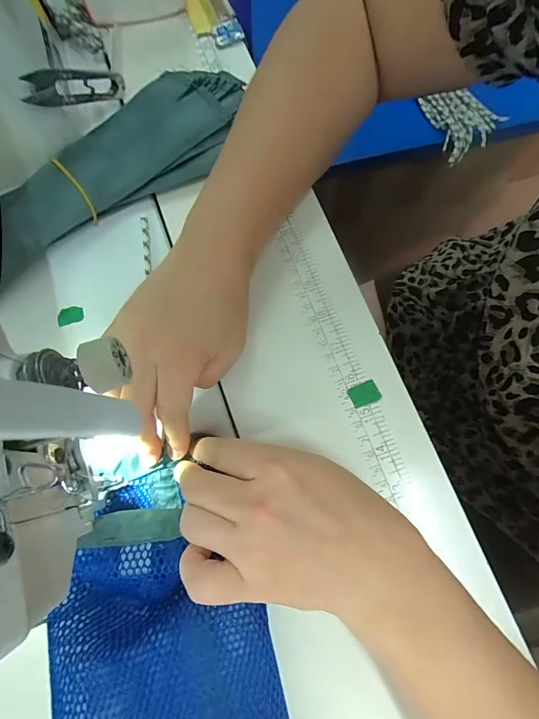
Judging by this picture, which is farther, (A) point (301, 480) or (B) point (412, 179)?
(B) point (412, 179)

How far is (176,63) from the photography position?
1.036ft

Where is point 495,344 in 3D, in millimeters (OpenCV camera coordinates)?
(173, -11, 265)

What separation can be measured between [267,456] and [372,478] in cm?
8.8

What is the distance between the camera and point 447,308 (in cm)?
40.4

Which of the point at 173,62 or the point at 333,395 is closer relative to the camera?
the point at 333,395

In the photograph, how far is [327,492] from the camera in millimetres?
173

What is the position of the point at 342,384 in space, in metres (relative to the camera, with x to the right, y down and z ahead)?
(0.050, 0.017, 0.240)

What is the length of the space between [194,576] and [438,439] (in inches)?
15.27

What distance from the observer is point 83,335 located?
26.1cm

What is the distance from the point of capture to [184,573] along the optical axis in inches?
6.59

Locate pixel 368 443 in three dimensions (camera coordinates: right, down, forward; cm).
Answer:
(6.6, 5.6, 23.1)

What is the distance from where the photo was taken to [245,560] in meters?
0.16

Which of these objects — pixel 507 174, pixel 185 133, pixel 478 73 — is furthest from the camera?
pixel 507 174

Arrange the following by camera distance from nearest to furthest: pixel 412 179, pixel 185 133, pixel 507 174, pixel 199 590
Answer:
pixel 199 590 → pixel 185 133 → pixel 412 179 → pixel 507 174

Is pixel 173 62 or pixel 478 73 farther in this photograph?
pixel 173 62

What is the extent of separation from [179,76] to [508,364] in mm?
355

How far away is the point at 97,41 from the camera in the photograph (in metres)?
0.33

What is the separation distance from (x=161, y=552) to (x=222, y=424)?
83 mm

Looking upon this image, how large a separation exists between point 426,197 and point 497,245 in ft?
0.64

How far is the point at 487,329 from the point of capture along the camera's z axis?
10.63 inches

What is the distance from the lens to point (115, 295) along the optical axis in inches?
10.49

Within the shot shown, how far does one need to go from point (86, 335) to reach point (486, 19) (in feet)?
1.02
